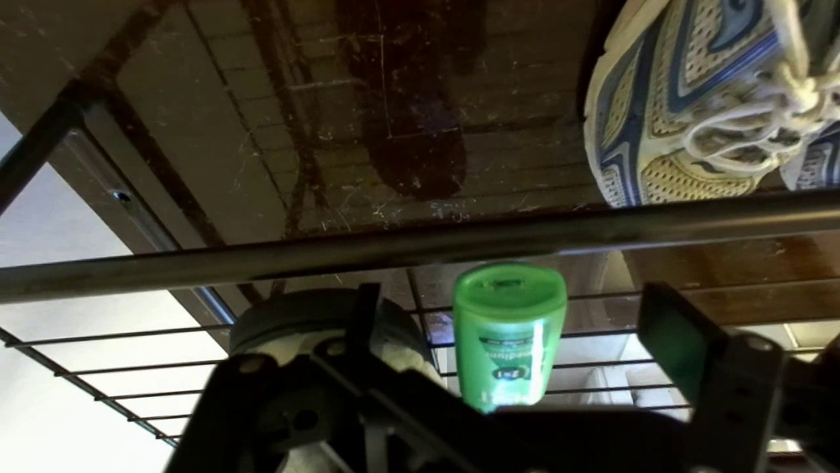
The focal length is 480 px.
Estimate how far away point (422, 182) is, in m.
0.346
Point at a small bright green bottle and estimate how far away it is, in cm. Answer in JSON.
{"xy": [509, 341], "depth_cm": 18.2}
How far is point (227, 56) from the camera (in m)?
0.273
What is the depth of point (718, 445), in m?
0.075
